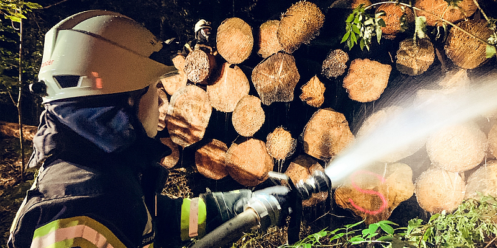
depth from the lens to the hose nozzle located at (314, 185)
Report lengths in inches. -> 35.4 inches
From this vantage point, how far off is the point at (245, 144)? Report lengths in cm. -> 128.2 centimeters
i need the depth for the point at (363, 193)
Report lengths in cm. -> 108.4 centimeters
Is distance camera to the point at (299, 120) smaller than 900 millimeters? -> no
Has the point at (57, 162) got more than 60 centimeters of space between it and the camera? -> yes
